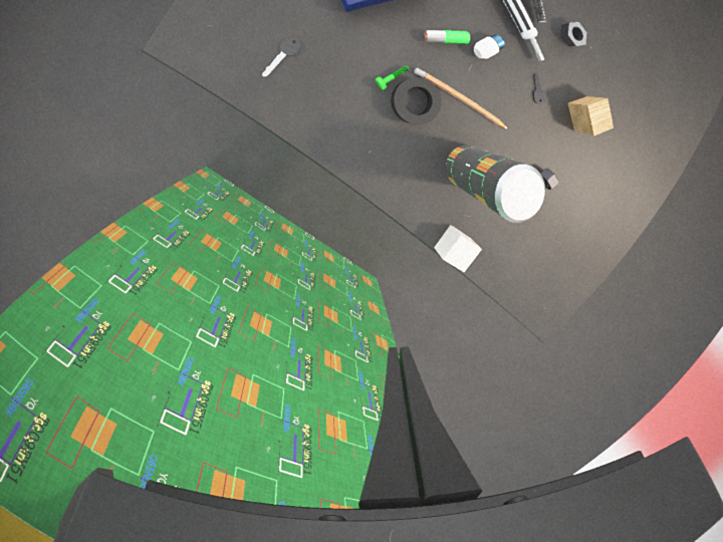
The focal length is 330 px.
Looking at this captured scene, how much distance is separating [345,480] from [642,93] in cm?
78.3

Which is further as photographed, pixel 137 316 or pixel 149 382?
pixel 137 316

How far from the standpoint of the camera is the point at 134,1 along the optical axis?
678 millimetres

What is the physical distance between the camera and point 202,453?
33.5 cm

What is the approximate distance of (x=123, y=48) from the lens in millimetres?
761

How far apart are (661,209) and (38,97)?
3.19m

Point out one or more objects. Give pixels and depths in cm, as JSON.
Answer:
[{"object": "battery", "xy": [446, 36], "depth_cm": 28.1}, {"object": "cube", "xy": [457, 248], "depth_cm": 37.9}, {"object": "plug", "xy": [489, 46], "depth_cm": 28.1}, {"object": "bolt", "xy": [390, 77], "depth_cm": 30.4}, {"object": "key", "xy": [285, 50], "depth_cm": 28.4}, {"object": "pencil", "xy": [458, 96], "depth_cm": 32.2}]

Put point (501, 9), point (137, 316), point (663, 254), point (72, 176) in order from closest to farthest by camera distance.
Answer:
point (501, 9) → point (137, 316) → point (72, 176) → point (663, 254)

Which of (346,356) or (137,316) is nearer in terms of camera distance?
(137,316)

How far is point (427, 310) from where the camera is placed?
142.2 centimetres

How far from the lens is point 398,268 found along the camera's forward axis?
130.5 cm

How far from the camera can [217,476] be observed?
1.059 feet

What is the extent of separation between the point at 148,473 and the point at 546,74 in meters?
0.68

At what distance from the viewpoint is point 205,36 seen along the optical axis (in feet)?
0.87

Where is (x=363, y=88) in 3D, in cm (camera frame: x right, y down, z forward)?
(0.2, -19.8, 31.6)

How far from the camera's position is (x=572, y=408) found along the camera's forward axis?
6.818 ft

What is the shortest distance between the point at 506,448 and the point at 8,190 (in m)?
3.70

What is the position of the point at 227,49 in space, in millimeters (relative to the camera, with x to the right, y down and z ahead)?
(-146, -241, 276)
